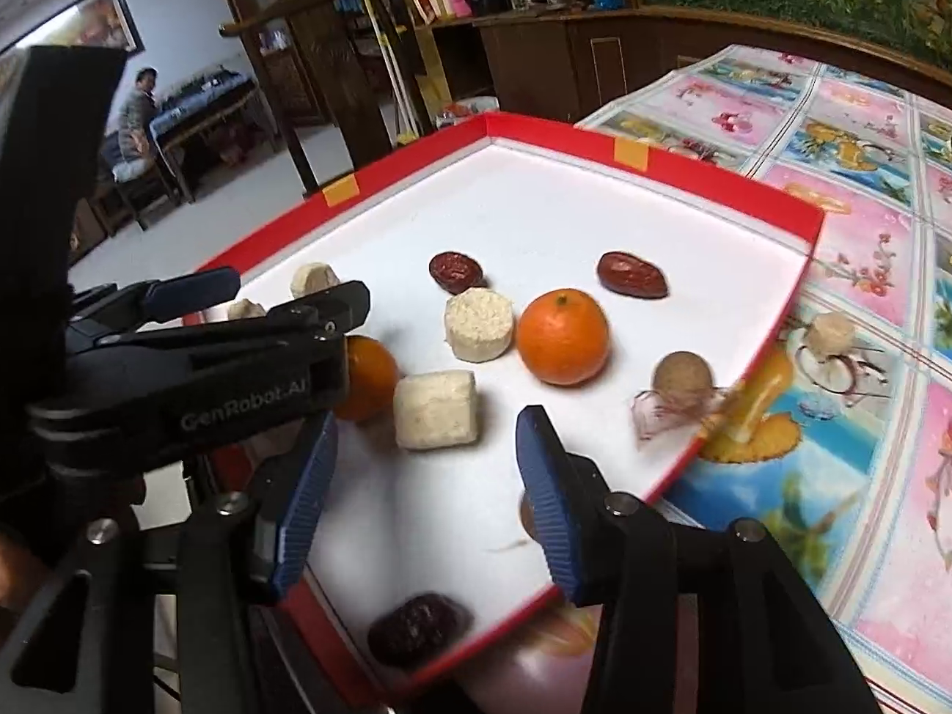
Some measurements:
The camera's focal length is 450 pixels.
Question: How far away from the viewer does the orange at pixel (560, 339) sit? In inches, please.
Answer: approx. 5.6 in

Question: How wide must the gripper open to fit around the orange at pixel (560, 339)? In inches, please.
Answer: approx. 1.3 in

